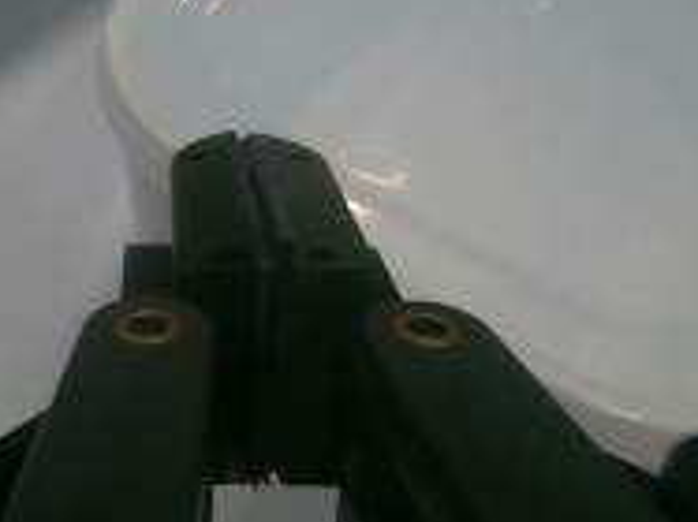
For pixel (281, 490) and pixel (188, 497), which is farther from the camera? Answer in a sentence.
I'd go with pixel (281, 490).
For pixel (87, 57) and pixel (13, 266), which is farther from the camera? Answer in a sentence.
I'd go with pixel (87, 57).
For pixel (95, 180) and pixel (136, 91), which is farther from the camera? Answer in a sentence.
I'd go with pixel (95, 180).
